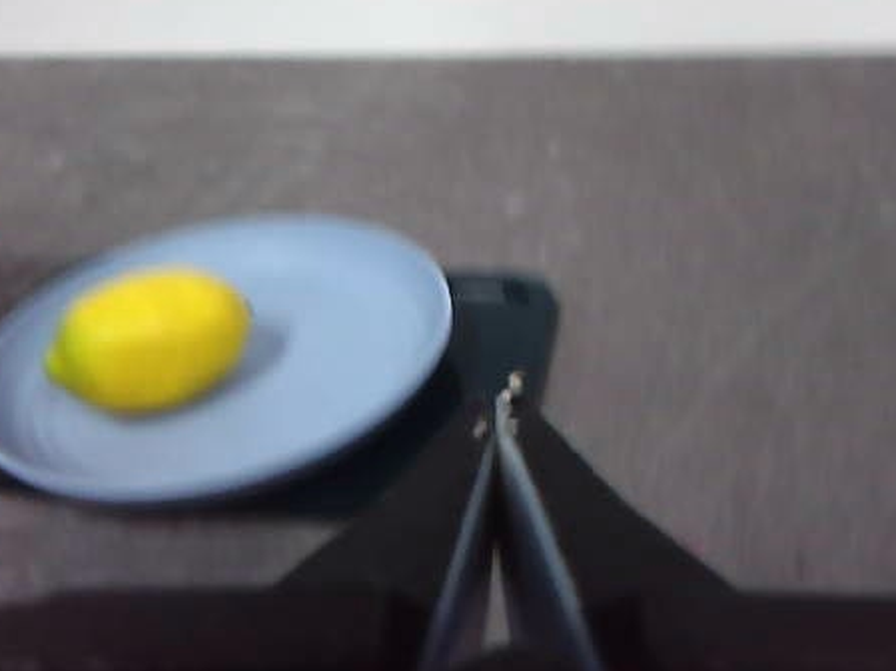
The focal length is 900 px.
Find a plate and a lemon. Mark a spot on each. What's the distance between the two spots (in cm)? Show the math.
Plate: pixel (350, 304), depth ≈ 44.2 cm
Lemon: pixel (146, 340), depth ≈ 36.0 cm
Gap in the image plane ≈ 6.8 cm
Depth gap = 44.2 − 36.0 = 8.2 cm
Straight-line distance = √(gap in the image plane² + depth gap²) = √(6.8² + 8.2²) = 10.7 cm
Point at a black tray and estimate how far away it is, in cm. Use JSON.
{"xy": [505, 314], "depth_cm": 44.1}
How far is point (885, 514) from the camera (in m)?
0.33
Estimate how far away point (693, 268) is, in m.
0.47
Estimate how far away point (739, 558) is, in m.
0.32
